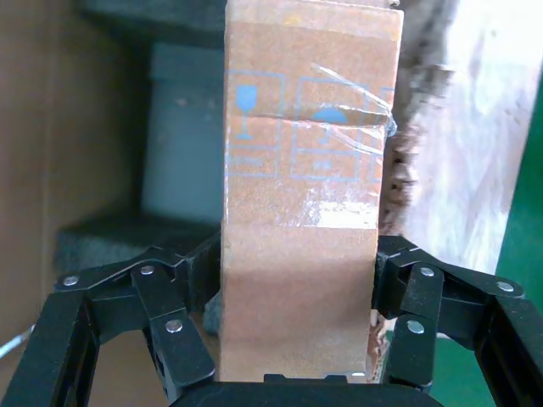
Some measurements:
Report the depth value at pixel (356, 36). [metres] Around 0.112 metres.
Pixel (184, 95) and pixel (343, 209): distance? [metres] Roughly 0.352 metres in a straight line.
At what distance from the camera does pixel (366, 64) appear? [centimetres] I'd estimate 11.4 centimetres.
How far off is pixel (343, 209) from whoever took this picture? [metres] Roughly 0.121 metres from the viewpoint.
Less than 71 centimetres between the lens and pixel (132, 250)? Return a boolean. true
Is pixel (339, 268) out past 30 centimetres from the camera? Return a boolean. false
